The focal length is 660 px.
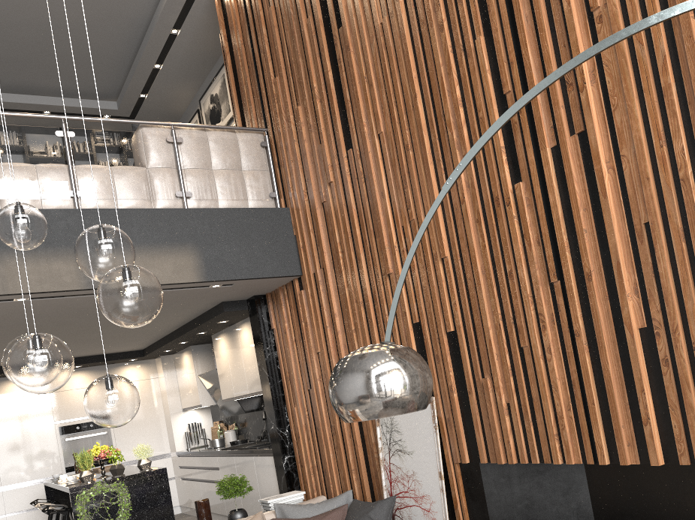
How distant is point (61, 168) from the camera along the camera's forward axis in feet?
16.6

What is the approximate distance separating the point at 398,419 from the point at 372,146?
1927mm

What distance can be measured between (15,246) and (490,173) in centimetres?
247

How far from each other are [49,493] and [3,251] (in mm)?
4281

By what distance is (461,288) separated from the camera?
13.2ft

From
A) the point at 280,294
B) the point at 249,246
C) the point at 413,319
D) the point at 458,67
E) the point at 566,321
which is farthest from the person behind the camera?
the point at 280,294

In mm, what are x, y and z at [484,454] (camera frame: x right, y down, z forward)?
(840, 1176, 3872)

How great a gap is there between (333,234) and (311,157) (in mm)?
700

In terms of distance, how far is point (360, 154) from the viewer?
194 inches

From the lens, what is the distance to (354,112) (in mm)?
4938

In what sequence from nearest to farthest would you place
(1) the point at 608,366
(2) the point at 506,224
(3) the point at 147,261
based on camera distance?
(1) the point at 608,366 < (2) the point at 506,224 < (3) the point at 147,261

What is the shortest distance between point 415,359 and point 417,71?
2851mm

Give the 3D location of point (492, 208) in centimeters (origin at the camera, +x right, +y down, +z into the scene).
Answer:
(82, -29, 380)

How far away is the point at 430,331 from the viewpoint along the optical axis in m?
4.30

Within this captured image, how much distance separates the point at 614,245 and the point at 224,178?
354cm

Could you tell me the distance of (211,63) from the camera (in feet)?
27.5

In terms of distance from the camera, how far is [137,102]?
355 inches

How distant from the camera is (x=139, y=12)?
24.8 feet

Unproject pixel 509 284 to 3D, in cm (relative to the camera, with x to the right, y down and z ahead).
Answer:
(90, 14, 370)

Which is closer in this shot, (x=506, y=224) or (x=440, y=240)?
(x=506, y=224)

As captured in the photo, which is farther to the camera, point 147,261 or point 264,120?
point 264,120

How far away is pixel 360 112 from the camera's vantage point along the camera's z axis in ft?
15.9

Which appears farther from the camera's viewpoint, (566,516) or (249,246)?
(249,246)
